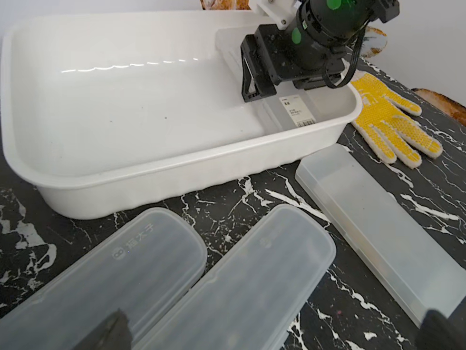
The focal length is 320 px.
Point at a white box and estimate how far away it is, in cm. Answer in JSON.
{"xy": [177, 166], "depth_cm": 26.1}
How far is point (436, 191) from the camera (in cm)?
41.7
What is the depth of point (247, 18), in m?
0.476
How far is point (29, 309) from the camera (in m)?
0.220
